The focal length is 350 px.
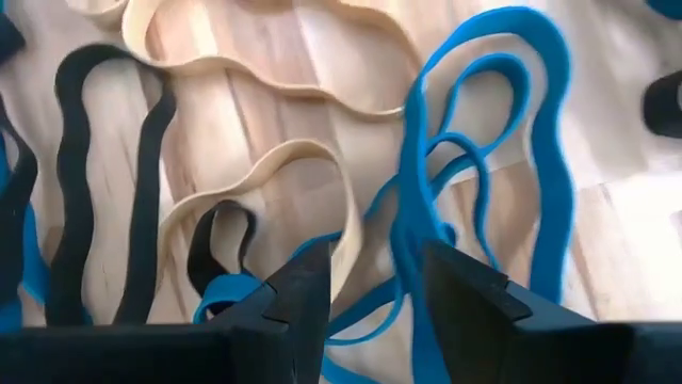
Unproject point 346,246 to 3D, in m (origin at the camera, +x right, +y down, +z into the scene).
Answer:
(0.000, 0.021, 0.137)

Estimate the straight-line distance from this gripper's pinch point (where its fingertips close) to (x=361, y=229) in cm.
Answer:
5.7

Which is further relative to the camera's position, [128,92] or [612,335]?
[128,92]

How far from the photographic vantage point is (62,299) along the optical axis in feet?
0.53

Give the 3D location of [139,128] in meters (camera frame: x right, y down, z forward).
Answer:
(-0.106, -0.033, 0.176)

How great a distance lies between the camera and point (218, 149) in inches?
6.80

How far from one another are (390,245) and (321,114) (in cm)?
7.2

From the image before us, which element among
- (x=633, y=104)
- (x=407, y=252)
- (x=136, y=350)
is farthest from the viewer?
(x=633, y=104)

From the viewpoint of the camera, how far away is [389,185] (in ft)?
0.54

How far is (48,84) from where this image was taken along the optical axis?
0.589ft

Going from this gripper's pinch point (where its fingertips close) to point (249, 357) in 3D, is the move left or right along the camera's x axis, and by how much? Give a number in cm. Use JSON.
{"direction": "left", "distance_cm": 2.2}

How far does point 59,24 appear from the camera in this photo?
0.18 metres

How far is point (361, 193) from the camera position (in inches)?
6.59

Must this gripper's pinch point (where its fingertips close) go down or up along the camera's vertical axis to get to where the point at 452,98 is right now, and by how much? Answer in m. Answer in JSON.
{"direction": "up", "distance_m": 0.061}

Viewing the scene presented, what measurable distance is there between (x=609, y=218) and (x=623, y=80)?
6.5cm

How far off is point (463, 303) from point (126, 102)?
0.610 ft

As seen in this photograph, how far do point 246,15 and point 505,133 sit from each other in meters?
0.14

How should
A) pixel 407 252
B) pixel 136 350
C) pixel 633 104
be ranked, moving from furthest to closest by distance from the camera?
pixel 633 104
pixel 407 252
pixel 136 350

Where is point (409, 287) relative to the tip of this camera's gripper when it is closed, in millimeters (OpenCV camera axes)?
(17, 23, 40)

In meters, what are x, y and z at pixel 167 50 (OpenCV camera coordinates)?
(-0.092, -0.073, 0.177)

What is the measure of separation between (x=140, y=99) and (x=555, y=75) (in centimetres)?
20.2

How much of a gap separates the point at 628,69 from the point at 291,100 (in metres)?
0.16

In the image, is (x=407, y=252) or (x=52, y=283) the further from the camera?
(x=52, y=283)

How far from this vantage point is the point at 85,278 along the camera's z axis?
174 mm

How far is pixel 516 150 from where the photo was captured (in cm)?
16.4

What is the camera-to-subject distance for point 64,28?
180mm
